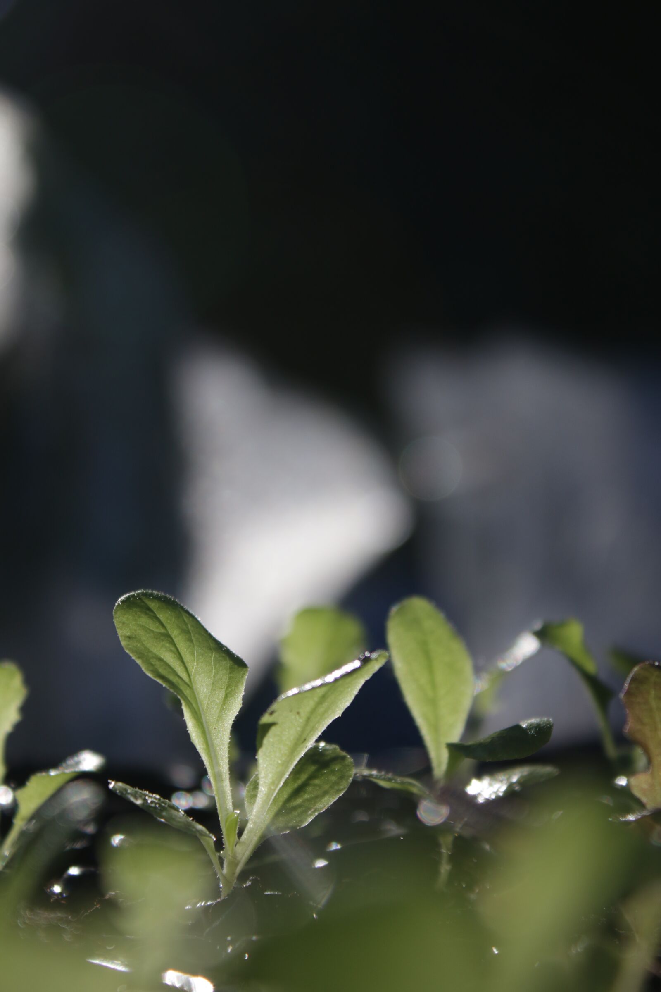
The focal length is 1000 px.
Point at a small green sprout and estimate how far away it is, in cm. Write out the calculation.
Position in the image: (215, 713)
Edge pixels: (138, 594), (307, 821)
Size in the image = sqrt((307 - 138)^2 + (821 - 594)^2) = 283 px
Actual size: about 4.6 cm
Distance from the camera = focal length * actual size / size in the image = 1000 * 4.6 / 283 = 16.3 cm
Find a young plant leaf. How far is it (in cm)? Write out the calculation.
Position in the image: (187, 677)
Edge pixels: (146, 591), (231, 811)
Size in the image = sqrt((231 - 146)^2 + (811 - 591)^2) = 236 px
Actual size: about 4.0 cm
Distance from the camera = focal length * actual size / size in the image = 1000 * 4.0 / 236 = 16.9 cm
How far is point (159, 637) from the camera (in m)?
0.170
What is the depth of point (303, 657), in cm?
23.3
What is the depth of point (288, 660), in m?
0.234
